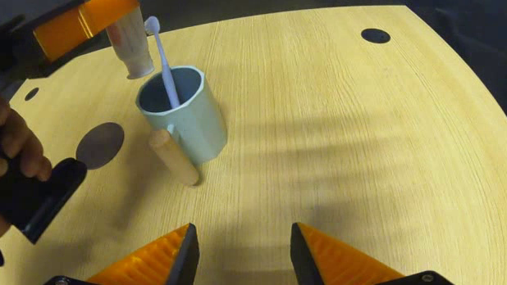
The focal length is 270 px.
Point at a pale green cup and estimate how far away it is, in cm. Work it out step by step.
Pixel: (193, 122)
Edge pixels: (156, 129), (216, 101)
Span in the image = √((216 - 156)² + (129 - 101)²) = 66 px
Physical span ≈ 6.7 cm
Distance from the camera = focal length · physical span / span in the image = 270 · 6.7 / 66 = 27.4 cm
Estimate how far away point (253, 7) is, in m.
0.500
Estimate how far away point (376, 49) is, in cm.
37.1
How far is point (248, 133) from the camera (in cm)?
32.1
